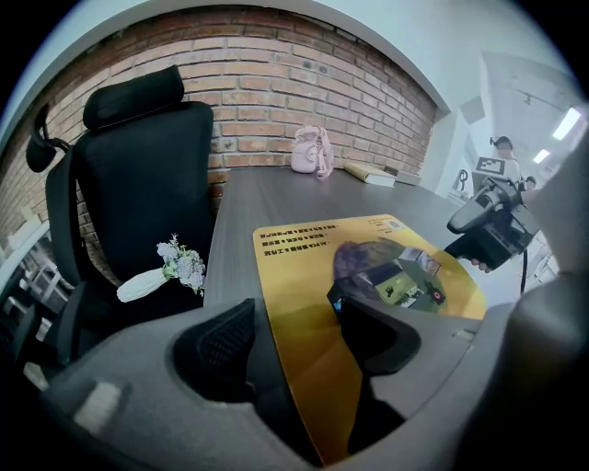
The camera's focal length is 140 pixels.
Is the distance from the camera to the point at (251, 236) smaller than the distance from the camera to the point at (299, 224)? -> Yes
What's the as-the-crow-flies distance from the point at (299, 224) to the point at (370, 210) in inches? -> About 7.0 inches.
How far apart are the point at (251, 236) and the point at (419, 270) in real space, point to point in inches? -> Just about 9.0 inches.
From the camera, how far is the point at (370, 210) in inches? -> The depth is 11.2 inches.
Please tell me the depth of the point at (350, 264) as seen from the camera. Measure in inches. -> Estimated at 6.0 inches.
Looking at this photo, is the point at (384, 183) farther from the camera than the point at (419, 270)? -> Yes
